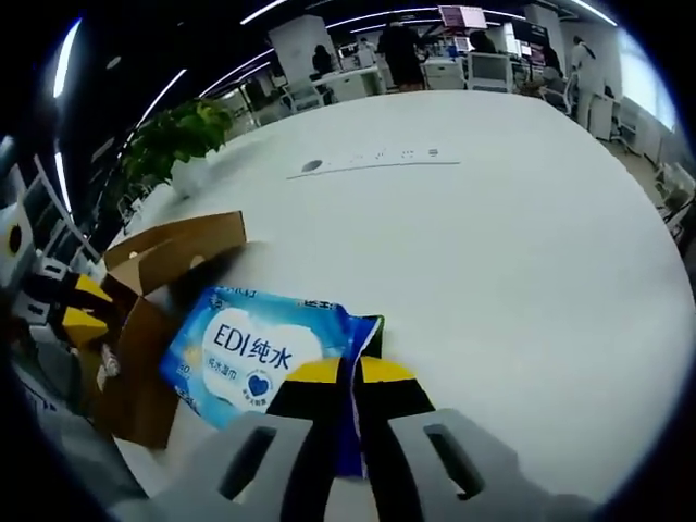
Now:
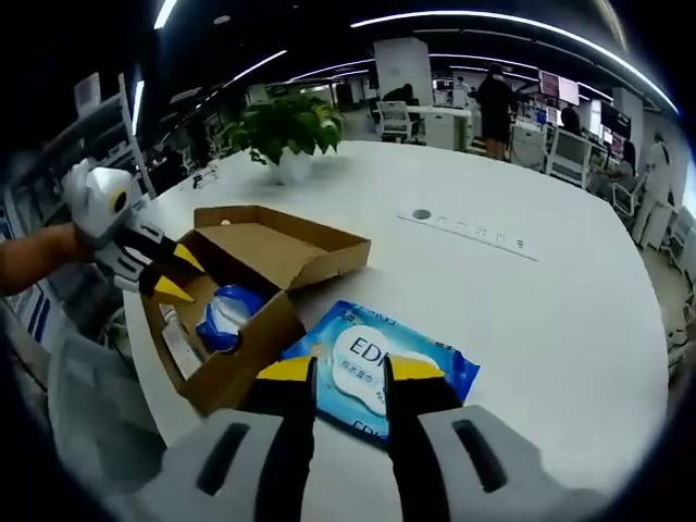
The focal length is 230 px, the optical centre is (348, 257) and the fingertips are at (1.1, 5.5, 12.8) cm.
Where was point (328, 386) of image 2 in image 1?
[203, 391]
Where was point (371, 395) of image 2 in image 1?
[238, 394]
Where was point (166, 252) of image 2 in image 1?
[69, 288]
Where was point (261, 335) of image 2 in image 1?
[138, 349]
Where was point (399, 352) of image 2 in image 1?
[266, 330]
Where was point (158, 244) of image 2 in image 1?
[60, 281]
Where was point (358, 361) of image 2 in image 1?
[222, 354]
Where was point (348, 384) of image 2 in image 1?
[216, 385]
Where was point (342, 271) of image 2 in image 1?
[209, 254]
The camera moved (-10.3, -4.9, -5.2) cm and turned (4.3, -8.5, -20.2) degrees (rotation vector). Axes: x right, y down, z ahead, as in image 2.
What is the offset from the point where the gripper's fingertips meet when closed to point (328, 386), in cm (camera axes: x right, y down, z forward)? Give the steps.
In image 1: (203, 391)
Lens distortion: too large to triangulate
Depth by eye ≈ 18.8 cm
Right of the camera ≈ -1.8 cm
Down from the camera ≈ 12.0 cm
Offset = (right, down, depth) - fingertips = (-1.8, 12.0, 18.8) - (1.1, 5.5, 12.8) = (-2.9, 6.5, 6.0) cm
Is that point where the fingertips would close? no
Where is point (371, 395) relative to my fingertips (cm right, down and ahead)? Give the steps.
In image 1: (238, 394)
Lens distortion: too large to triangulate
Depth by eye ≈ 17.5 cm
Right of the camera ≈ 2.0 cm
Down from the camera ≈ 12.2 cm
Offset = (right, down, depth) - fingertips = (2.0, 12.2, 17.5) - (1.1, 5.5, 12.8) = (0.9, 6.7, 4.7) cm
Is that point where the fingertips would close? no
